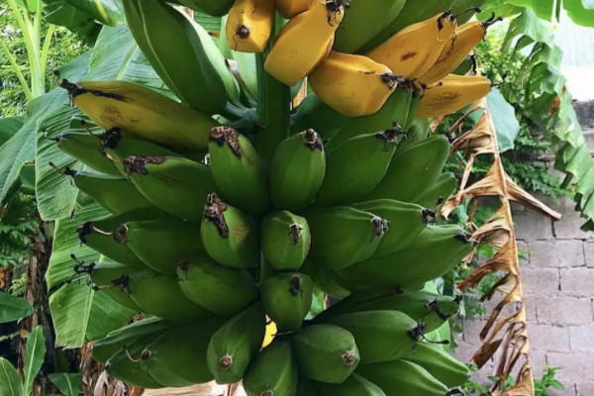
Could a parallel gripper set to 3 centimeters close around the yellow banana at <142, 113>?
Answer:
No
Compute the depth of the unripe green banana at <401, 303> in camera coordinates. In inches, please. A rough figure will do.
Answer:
33
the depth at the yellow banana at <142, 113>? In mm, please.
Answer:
826
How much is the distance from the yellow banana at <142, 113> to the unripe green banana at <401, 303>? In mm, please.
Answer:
287
